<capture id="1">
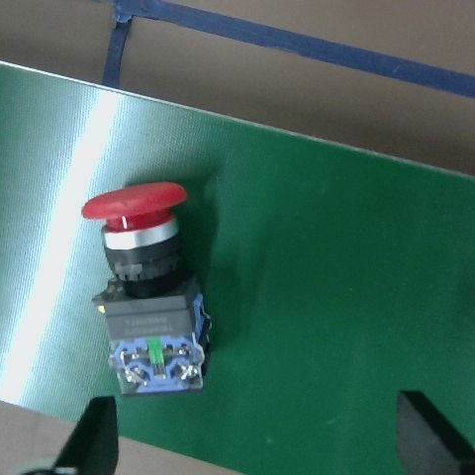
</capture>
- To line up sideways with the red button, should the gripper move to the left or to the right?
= left
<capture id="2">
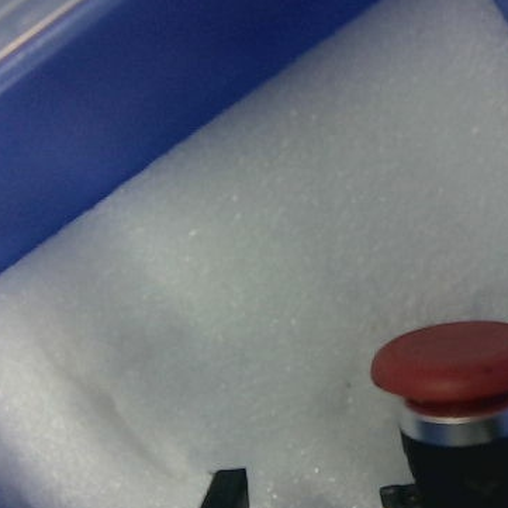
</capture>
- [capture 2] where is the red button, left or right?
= right
